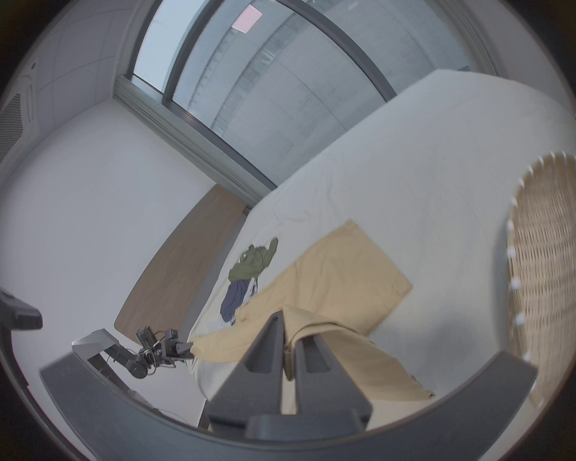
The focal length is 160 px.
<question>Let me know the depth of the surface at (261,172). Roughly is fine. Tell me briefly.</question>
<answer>1644 mm or so.</answer>
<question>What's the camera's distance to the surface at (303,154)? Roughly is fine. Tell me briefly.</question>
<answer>1414 mm.</answer>
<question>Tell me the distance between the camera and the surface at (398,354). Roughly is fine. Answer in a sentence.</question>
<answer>The depth is 149 mm.</answer>
